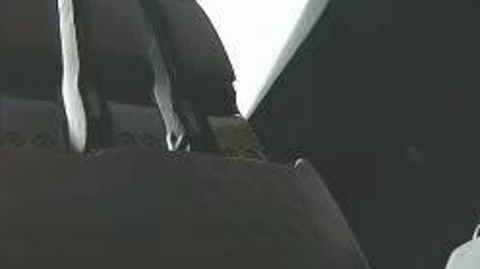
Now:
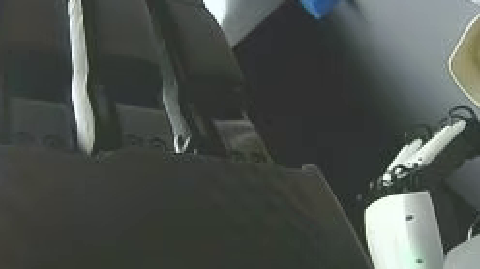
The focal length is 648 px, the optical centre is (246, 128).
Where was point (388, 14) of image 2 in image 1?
out of view
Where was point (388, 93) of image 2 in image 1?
out of view
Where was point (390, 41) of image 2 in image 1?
out of view
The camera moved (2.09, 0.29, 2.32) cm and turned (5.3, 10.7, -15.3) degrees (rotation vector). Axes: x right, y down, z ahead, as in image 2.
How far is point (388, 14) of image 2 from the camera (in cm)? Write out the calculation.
Match in image 1: out of view, so can't triangulate
Estimated depth ≈ 56.0 cm
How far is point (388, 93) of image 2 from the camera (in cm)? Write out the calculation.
Match in image 1: out of view, so can't triangulate
Estimated depth ≈ 71.6 cm
